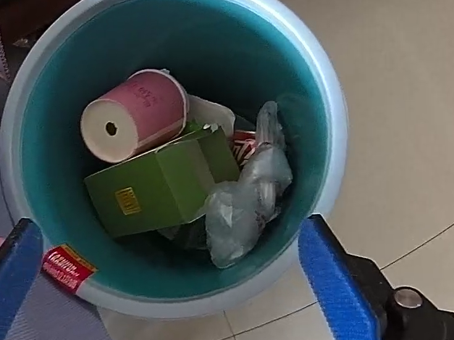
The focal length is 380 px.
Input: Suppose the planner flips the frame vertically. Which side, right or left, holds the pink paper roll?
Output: left
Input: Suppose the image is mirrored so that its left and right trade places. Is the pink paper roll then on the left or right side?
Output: right
